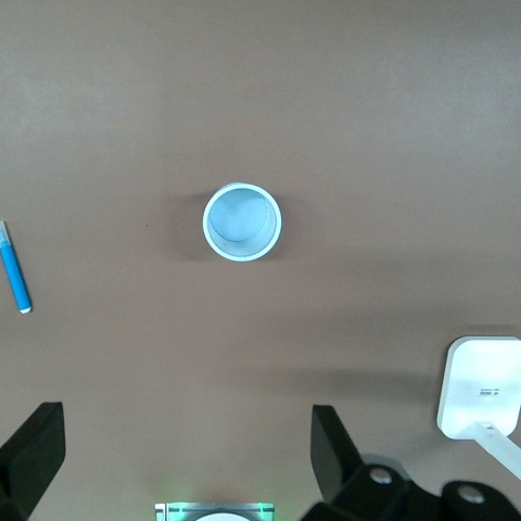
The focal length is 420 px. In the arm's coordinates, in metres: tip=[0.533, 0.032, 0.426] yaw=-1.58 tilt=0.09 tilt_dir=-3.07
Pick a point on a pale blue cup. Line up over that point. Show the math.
Pale blue cup: at (243, 223)
Going straight down, the gripper lands at: (207, 241)
Offset right in the picture: about 0.049 m
Offset up in the picture: about 0.026 m
Picture right, in the arm's axes = (cos(yaw), sin(yaw)) = (cos(-1.58), sin(-1.58)) = (-0.009, -1.000)
Picture up, in the arm's axes = (-sin(yaw), cos(yaw)) = (1.000, -0.009)
Move = offset right * picture right + offset up * picture up = 0.049 * (-0.009, -1.000) + 0.026 * (1.000, -0.009) = (0.026, -0.049) m
New position = tip + move = (0.533, 0.032) + (0.026, -0.049) = (0.559, -0.017) m
Distance to move = sqrt(0.026^2 + (-0.049)^2) = 0.055 m
Lined up to begin with (within 0.02 m)? 0.055 >= 0.02, so no
